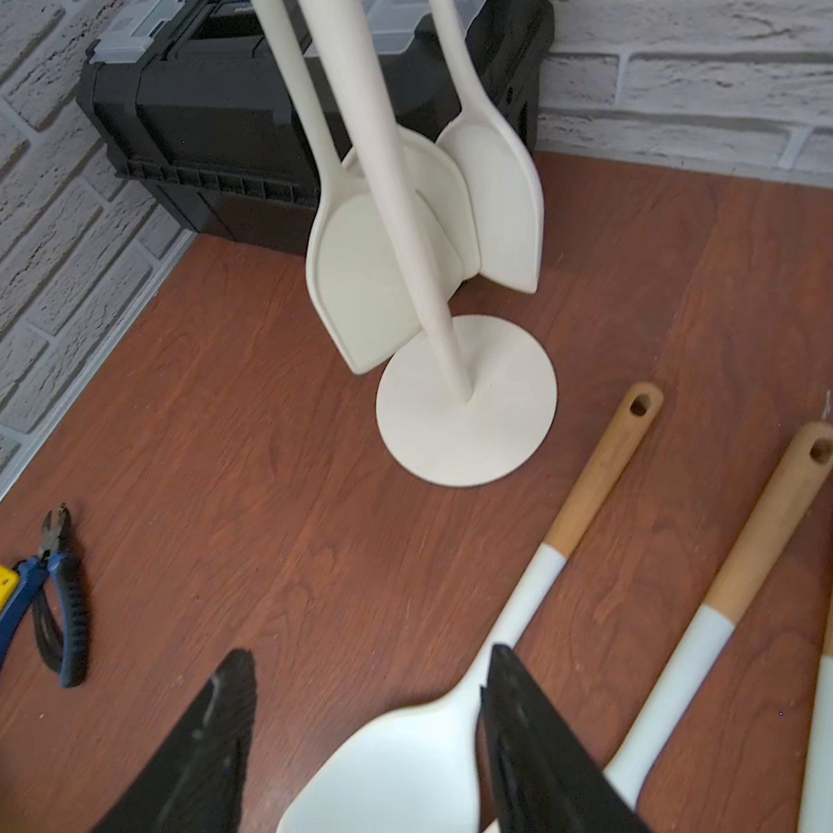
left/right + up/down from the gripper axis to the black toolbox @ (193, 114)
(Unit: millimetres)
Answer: left: 150, up: 118
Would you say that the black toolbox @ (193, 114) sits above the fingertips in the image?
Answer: yes
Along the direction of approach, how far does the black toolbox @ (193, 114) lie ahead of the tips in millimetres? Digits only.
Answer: 383
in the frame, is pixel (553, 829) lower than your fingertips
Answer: yes
